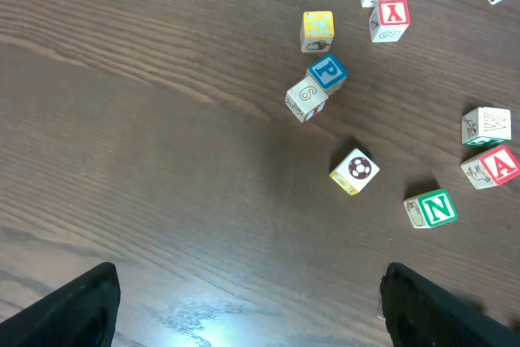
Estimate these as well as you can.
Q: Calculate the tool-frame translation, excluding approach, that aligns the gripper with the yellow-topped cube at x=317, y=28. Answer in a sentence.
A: It's 7.3cm right and 5.4cm up in the gripper's frame.
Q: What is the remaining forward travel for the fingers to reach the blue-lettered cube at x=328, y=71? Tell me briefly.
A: 26.3cm forward.
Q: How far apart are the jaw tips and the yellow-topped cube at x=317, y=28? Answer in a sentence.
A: I estimate 30.8cm.
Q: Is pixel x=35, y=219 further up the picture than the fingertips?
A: Yes.
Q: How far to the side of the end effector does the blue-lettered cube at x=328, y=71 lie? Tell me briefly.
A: Maybe 8.2cm right.
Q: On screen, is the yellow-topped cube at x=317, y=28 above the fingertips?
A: Yes.
